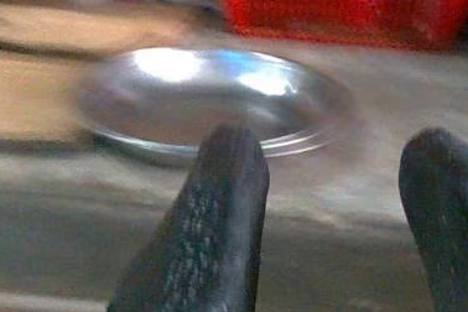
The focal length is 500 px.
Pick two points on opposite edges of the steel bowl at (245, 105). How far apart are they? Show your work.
True size ~ 17.4 cm
Edges: (78, 105), (351, 105)
Apparent size = 351 - 78 = 273 px
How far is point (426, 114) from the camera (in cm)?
40.8
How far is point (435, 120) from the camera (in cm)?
39.6
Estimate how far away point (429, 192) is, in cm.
8.6
